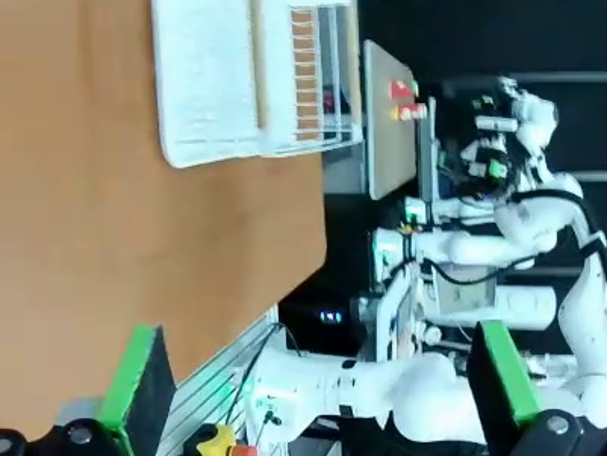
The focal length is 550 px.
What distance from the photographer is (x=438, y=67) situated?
4177 mm

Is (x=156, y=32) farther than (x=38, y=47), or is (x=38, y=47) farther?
(x=156, y=32)

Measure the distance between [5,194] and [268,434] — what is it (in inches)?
32.16

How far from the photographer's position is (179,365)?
2.090ft

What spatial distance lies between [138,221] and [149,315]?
0.343 ft

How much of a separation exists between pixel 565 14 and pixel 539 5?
0.218m

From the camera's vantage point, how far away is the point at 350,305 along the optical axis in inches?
89.33

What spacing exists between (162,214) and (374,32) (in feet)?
13.375

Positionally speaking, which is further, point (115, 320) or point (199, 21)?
point (199, 21)

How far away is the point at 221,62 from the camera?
71.2 centimetres

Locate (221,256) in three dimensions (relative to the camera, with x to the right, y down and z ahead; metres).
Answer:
(-0.111, 0.040, 0.742)

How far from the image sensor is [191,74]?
643 mm

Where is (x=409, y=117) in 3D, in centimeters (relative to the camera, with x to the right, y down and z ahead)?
(48.3, -50.0, 243.2)

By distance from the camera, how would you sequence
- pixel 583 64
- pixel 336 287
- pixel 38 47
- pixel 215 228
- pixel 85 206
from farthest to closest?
pixel 583 64
pixel 336 287
pixel 215 228
pixel 85 206
pixel 38 47

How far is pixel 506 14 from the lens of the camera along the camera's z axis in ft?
12.701

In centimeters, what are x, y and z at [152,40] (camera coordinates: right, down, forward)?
(-16.9, -20.6, 56.8)

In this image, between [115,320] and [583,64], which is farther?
[583,64]

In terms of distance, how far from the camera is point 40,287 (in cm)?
42.6

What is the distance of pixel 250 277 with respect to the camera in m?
0.836

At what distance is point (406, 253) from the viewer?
2211 mm

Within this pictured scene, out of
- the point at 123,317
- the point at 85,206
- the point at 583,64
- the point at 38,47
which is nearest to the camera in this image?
the point at 38,47

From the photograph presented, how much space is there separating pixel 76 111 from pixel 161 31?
165 millimetres

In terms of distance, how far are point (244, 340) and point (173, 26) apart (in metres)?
0.619
